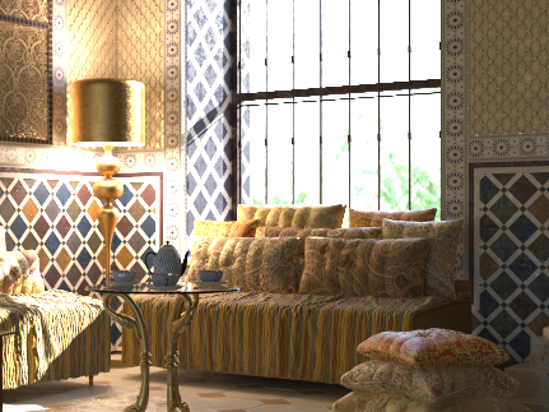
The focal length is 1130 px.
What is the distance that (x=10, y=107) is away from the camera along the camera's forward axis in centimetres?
1087

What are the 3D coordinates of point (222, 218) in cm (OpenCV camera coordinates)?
(-57, 14, 1226)

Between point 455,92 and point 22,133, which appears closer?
point 455,92

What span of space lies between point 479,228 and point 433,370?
262 centimetres

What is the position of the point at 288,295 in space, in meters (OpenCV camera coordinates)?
(0.12, 0.78, 9.95)

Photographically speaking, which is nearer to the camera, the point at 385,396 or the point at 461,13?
the point at 385,396

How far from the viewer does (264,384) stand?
9893 mm

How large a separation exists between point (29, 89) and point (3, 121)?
0.42 m

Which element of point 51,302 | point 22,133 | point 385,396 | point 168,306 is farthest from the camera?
point 22,133

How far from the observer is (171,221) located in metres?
11.7

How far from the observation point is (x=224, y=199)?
1231 centimetres

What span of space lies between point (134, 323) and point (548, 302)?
380 centimetres

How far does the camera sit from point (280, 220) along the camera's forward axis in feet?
35.0

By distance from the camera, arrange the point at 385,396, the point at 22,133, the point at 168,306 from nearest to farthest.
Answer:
the point at 385,396 → the point at 168,306 → the point at 22,133

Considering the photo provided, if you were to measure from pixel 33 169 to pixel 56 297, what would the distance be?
5.61ft

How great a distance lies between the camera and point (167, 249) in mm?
7771

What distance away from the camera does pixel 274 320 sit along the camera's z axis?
9.50 m

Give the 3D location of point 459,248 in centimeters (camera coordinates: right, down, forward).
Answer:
(161, 37, 1011)

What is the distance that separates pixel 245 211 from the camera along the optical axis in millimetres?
10957

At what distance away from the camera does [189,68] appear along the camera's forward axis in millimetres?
11723

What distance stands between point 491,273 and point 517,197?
70 centimetres

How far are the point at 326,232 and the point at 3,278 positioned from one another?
2918mm

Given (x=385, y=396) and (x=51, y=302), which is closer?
(x=385, y=396)
